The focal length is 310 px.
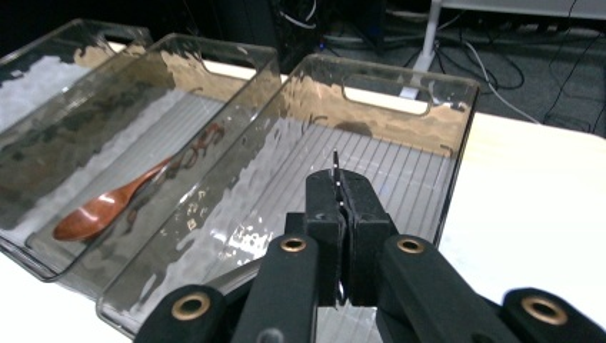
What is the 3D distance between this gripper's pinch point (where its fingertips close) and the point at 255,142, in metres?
0.157

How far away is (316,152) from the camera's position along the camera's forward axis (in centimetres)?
31.7

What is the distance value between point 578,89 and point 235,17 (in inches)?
57.45

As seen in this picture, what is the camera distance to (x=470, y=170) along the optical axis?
280 millimetres

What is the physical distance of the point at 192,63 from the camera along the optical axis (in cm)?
38.2

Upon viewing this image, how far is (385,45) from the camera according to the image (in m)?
1.610

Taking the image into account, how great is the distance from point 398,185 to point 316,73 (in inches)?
5.19

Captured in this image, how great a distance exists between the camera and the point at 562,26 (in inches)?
58.40

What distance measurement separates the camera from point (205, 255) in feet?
0.795

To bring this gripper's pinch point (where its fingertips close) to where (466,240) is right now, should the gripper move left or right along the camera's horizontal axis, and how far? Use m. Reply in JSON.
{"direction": "right", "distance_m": 0.118}

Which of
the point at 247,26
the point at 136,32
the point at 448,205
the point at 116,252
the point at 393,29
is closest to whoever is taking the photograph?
the point at 448,205

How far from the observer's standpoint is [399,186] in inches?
10.93

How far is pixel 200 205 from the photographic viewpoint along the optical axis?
0.220m

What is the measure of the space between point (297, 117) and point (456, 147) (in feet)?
0.487

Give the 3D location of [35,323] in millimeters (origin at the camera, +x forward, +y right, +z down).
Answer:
(241, -209, 119)

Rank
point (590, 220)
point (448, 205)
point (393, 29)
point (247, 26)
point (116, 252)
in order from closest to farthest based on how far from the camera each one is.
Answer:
point (448, 205) < point (116, 252) < point (590, 220) < point (247, 26) < point (393, 29)

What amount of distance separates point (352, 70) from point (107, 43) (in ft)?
1.235

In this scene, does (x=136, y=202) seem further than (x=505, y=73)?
No

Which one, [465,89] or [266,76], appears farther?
[266,76]

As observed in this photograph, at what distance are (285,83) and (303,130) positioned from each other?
71mm

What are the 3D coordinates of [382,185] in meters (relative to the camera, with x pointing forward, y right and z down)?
(0.281, 0.072, 0.012)

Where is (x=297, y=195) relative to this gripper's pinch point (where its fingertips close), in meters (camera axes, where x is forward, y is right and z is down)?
(0.174, -0.013, 0.015)

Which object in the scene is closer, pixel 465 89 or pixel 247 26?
pixel 465 89

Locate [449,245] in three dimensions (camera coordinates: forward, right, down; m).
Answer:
(0.239, 0.114, 0.057)

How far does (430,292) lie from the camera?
0.056 meters

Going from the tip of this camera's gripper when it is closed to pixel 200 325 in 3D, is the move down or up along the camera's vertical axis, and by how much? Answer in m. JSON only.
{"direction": "down", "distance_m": 0.019}

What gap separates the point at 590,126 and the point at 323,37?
1.232m
